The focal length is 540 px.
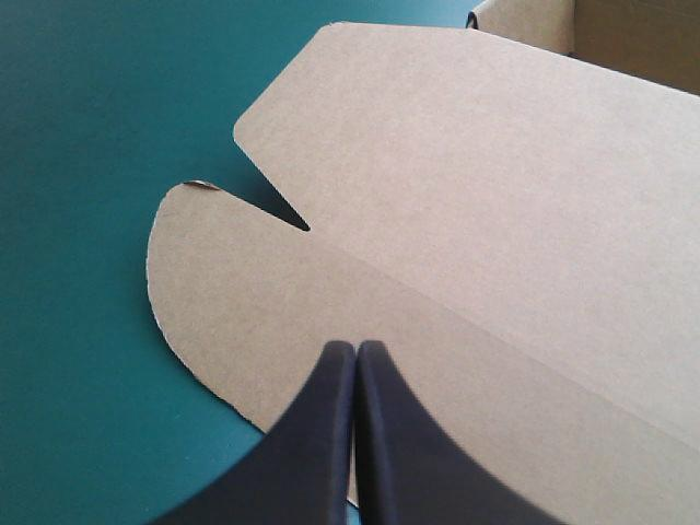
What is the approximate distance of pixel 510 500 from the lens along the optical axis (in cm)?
6.5

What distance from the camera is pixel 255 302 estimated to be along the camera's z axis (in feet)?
1.009

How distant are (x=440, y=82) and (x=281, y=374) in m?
0.208

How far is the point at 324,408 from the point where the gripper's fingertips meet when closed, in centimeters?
3.5

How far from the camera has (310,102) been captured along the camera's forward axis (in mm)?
371

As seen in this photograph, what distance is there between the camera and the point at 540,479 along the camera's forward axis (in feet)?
0.766

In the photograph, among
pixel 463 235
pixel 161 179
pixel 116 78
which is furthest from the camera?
pixel 116 78

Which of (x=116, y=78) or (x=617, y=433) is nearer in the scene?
(x=617, y=433)

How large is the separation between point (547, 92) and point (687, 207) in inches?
4.06

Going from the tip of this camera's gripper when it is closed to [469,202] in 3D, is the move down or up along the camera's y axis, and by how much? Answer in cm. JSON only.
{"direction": "up", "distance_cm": 5.1}

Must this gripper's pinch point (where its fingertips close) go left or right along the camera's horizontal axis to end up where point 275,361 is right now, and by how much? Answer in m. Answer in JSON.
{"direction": "left", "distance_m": 0.040}

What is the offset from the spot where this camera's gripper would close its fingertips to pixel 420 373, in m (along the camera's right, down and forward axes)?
(0.034, 0.035, 0.145)

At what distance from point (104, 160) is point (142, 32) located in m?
0.194

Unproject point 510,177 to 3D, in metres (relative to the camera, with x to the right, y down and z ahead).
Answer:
(0.091, -0.033, 0.305)

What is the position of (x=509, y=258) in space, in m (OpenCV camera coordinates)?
(0.084, 0.011, 0.283)

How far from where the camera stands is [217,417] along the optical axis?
0.263m

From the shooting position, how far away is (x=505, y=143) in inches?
12.47

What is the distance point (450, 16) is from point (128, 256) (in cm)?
42.2

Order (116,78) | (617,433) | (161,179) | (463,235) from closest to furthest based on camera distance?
(617,433) < (463,235) < (161,179) < (116,78)

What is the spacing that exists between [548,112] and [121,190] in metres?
0.281

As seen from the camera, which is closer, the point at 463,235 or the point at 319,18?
the point at 463,235

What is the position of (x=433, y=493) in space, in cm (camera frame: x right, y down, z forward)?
(1.0, 3.1, 6.6)

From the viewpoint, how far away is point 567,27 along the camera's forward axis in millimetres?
460

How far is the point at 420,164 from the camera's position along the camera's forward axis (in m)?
0.323

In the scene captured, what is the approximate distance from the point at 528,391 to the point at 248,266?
0.551 feet

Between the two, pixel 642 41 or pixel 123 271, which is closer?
pixel 123 271

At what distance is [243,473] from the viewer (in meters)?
0.070
